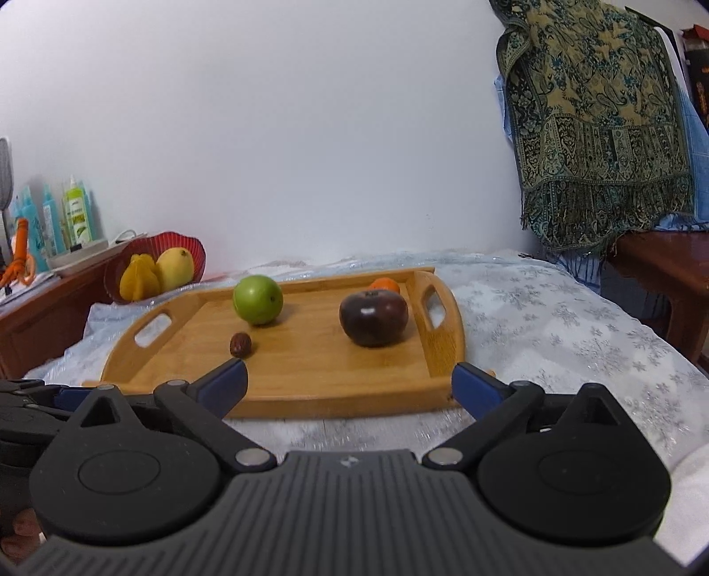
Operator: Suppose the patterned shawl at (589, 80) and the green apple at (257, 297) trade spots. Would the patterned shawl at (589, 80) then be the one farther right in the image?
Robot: no
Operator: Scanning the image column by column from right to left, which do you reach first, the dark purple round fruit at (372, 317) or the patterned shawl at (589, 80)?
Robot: the patterned shawl
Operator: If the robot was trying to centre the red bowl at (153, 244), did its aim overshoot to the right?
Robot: yes
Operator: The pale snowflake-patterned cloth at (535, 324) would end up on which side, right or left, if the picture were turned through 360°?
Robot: right
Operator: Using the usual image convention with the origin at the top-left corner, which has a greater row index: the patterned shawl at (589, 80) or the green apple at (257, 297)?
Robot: the green apple
